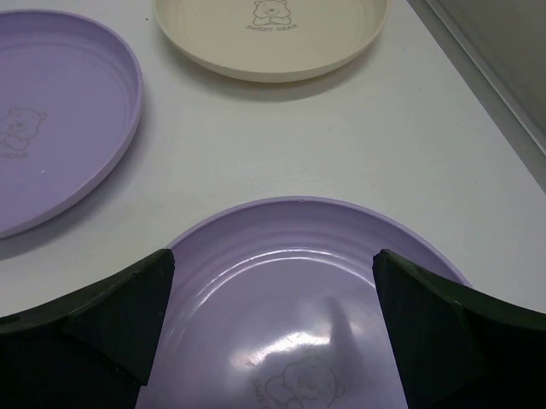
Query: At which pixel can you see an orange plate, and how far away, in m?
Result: Not in this picture
